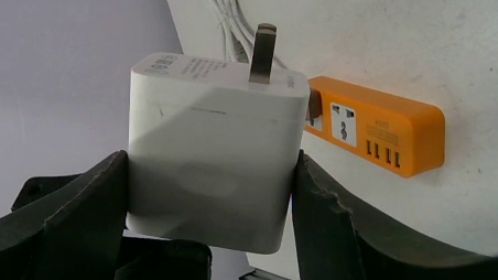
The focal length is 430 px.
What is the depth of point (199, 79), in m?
0.13
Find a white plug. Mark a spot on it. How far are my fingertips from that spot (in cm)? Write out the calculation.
Where the fingertips would meet: at (212, 164), depth ~ 14.9 cm
White plug: at (216, 126), depth ~ 12.8 cm
Forward = object depth - fingertip depth = 12.8 - 14.9 = -2.1 cm
Right of the fingertips ~ 0.2 cm
Down from the fingertips ~ -1.4 cm
Total distance = sqrt(forward**2 + right**2 + down**2) = sqrt((-2.1)**2 + 0.2**2 + (-1.4)**2) = 2.5 cm
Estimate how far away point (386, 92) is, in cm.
35.8
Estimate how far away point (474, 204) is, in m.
0.30
